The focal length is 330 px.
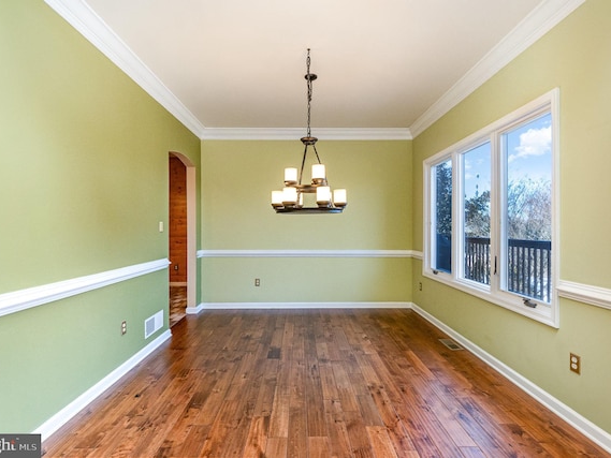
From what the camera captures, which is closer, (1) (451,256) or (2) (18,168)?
(2) (18,168)

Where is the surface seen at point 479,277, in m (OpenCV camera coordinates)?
(1.80, 0.50, 3.37)

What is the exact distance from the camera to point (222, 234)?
16.9 ft

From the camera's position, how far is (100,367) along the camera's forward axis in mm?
2548

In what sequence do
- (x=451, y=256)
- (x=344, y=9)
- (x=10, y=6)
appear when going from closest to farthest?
1. (x=10, y=6)
2. (x=344, y=9)
3. (x=451, y=256)

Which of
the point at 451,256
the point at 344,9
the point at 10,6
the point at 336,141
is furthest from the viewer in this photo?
the point at 336,141

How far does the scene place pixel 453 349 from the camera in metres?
3.38

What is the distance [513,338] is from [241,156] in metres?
4.17

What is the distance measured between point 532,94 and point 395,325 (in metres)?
2.93

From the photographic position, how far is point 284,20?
2.38 m

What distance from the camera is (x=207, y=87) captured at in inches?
139

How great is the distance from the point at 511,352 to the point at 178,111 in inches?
169

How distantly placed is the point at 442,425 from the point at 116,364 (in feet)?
8.35

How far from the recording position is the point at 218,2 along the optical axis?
7.23 feet

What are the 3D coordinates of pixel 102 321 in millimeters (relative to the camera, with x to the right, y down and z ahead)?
(-1574, 717, 2587)

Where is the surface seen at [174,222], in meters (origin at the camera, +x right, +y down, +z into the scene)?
(-2.85, -0.14, 7.24)

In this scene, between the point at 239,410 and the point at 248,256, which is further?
the point at 248,256

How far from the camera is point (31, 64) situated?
6.24 feet

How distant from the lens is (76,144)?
7.51ft

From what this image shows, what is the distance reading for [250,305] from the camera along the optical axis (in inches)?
202

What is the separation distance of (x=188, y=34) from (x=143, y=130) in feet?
3.58

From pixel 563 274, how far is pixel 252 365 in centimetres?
253
